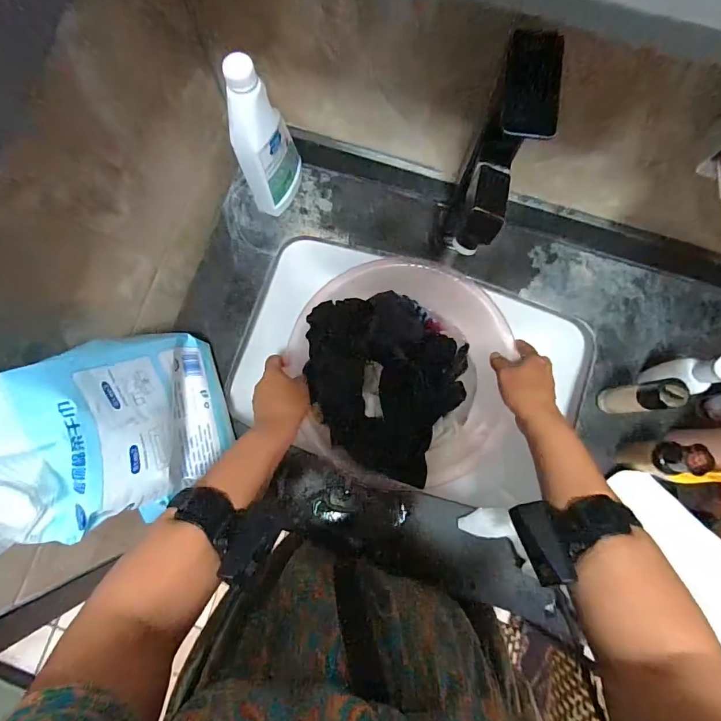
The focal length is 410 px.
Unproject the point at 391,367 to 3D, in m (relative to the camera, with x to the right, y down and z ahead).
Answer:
(0.043, 0.011, 0.585)

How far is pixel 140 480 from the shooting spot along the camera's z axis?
1.241 feet

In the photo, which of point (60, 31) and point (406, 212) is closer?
point (60, 31)

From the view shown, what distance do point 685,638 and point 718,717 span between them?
44mm

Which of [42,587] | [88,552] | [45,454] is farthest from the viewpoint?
[88,552]

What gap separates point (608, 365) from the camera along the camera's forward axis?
22.90 inches

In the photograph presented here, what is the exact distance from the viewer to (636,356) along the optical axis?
1.912ft

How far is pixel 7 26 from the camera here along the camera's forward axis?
308 millimetres

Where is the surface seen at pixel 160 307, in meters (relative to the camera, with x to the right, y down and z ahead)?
(-0.281, -0.073, 0.574)

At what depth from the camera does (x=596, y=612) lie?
331mm

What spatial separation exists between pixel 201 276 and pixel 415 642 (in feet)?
1.749

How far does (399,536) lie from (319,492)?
0.119m

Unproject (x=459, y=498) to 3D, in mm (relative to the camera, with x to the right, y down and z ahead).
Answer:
(141, 199, 586)

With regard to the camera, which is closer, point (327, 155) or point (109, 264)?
point (109, 264)

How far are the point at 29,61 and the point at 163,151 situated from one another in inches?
6.71

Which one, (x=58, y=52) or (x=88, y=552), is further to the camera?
(x=88, y=552)

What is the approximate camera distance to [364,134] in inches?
21.11

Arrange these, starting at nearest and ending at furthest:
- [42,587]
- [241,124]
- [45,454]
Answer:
1. [45,454]
2. [241,124]
3. [42,587]

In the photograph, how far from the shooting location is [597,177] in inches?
19.70

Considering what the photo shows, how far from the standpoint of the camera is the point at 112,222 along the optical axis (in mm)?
446

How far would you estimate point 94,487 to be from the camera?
335 mm

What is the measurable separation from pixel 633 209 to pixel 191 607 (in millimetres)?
632

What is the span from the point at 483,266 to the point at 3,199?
541mm
